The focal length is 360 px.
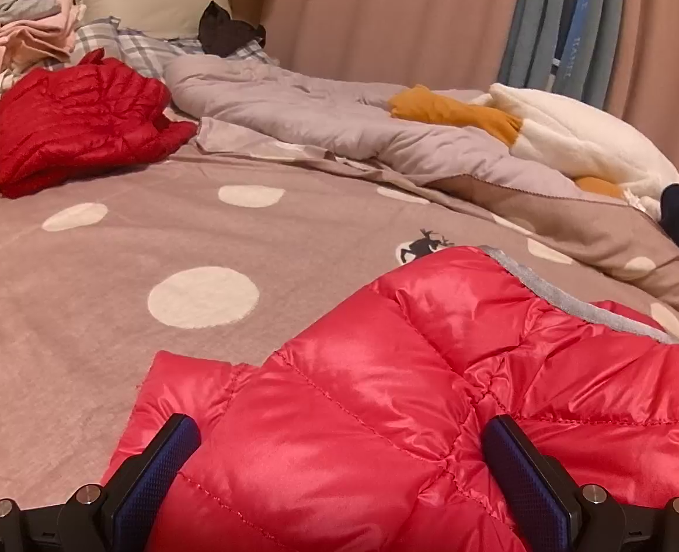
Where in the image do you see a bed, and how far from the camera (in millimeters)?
[54,339], 146 millimeters

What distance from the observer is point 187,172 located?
37.5 centimetres

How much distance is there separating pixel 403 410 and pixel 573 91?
1207 millimetres

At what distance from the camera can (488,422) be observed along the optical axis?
0.10 metres

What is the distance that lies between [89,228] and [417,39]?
119.4 centimetres

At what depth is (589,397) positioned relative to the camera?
0.324ft

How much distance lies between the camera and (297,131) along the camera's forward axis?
0.54m

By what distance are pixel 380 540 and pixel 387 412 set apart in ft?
0.13

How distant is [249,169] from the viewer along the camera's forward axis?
40.7cm

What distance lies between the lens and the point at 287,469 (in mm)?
83

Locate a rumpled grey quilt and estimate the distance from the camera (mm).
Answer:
(300, 111), 568 mm

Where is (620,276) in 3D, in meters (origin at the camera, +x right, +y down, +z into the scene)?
(0.340, -0.012, 0.342)

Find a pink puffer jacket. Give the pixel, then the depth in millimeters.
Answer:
(376,385), 107 millimeters

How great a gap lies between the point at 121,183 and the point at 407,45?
1.10m

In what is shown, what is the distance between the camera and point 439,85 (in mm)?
1069

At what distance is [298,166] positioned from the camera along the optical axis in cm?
44.6

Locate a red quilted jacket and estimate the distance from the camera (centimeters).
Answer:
(77, 122), 33.2 centimeters

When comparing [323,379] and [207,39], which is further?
[207,39]

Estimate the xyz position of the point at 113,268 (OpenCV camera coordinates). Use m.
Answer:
(-0.150, -0.009, 0.207)

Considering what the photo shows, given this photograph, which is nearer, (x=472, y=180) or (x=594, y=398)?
(x=594, y=398)
